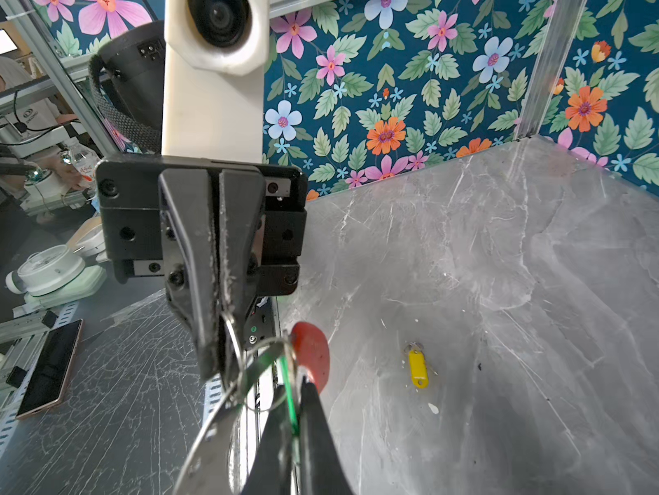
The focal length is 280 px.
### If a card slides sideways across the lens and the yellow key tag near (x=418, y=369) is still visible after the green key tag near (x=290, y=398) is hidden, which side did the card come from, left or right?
left

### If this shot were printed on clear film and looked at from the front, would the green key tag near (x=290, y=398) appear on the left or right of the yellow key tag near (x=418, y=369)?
left

